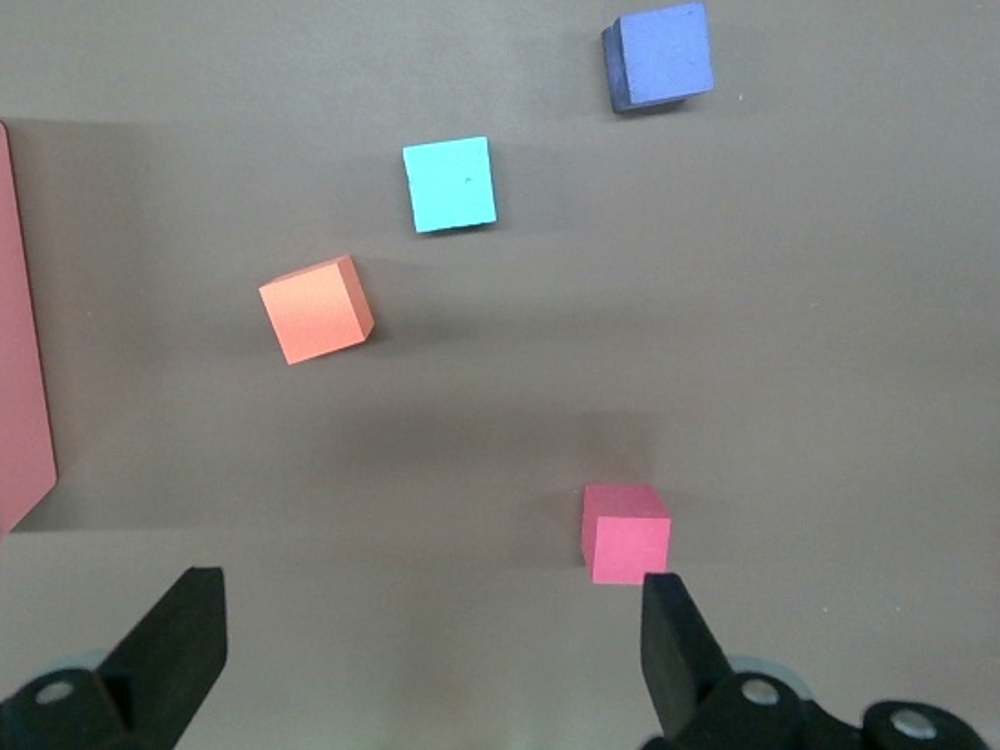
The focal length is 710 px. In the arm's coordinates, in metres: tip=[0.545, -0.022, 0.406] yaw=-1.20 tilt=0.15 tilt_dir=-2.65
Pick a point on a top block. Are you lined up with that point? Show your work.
Top block: pixel (656, 48)
Where the gripper would land: (459, 277)
Offset right in the picture ≈ 0.138 m
Offset up in the picture ≈ 0.163 m
Picture right, in the arm's axes = (cos(yaw), sin(yaw)) = (cos(-1.20), sin(-1.20)) = (0.362, -0.932)
Picture up, in the arm's axes = (-sin(yaw), cos(yaw)) = (0.932, 0.362)
Move = offset right · picture right + offset up · picture up = 0.138 · (0.362, -0.932) + 0.163 · (0.932, 0.362) = (0.202, -0.070) m
Target = tip + move = (0.545, -0.022) + (0.202, -0.070) = (0.747, -0.092) m
Length of the move = √(0.202² + (-0.070)²) = 0.214 m
Lined up (within 0.02 m)? 0.214 ≥ 0.02, so no
